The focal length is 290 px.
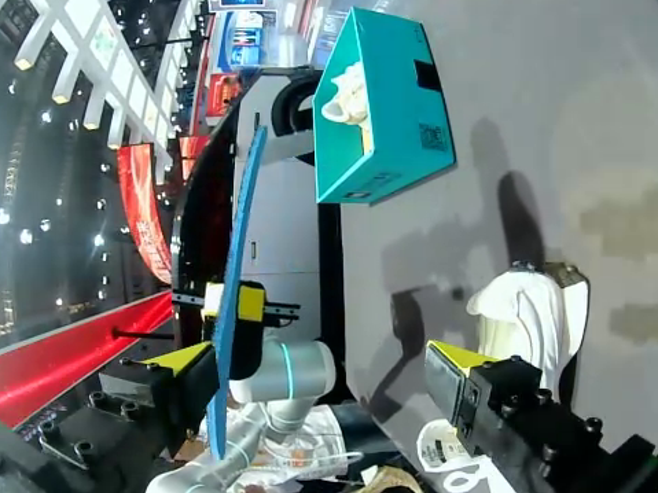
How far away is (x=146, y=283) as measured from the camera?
593.2 centimetres

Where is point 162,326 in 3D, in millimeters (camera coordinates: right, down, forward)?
(-4085, 1983, 6169)

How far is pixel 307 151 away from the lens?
2.897 feet

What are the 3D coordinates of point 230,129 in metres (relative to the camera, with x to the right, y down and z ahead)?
(-0.961, -1.142, 2.572)

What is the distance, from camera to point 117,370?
64 mm

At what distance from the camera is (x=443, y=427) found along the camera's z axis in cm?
22.1

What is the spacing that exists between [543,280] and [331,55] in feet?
1.880

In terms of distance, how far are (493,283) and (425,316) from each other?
298 mm

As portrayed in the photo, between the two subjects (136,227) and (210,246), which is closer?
(210,246)

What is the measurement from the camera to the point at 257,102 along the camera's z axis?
2.649 m

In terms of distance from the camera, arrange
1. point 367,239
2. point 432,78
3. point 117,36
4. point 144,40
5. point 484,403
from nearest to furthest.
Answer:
point 484,403 < point 432,78 < point 367,239 < point 117,36 < point 144,40

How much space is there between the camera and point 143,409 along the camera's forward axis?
5.7 cm

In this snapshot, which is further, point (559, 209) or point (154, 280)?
point (154, 280)

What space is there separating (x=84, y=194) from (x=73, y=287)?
6.168 ft

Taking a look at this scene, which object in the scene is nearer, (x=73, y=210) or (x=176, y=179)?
(x=73, y=210)

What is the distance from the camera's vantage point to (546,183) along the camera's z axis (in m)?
0.248

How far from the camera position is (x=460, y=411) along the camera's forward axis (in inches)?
3.08

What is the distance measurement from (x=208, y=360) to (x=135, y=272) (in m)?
7.287

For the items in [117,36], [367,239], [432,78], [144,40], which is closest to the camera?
[432,78]

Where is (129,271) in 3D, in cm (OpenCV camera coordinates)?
(-469.5, 59.9, 571.7)

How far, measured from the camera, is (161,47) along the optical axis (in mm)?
5196

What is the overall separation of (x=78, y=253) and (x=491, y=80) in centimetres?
642.8

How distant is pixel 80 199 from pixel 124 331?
3.144m
